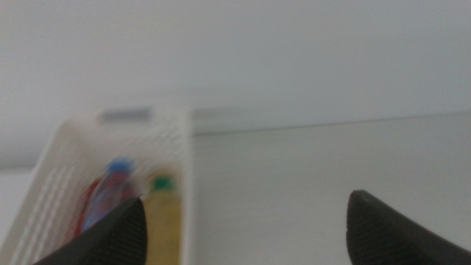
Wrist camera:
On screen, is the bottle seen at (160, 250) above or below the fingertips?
In the photo, the bottle seen at (160, 250) is below the fingertips.
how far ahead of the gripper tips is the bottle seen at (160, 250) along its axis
About 23.7 centimeters along the axis.
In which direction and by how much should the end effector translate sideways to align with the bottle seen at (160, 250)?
9.7 centimeters left, more or less.
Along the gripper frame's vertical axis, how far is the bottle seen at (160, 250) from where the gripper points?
21.5 centimeters down relative to the gripper axis.
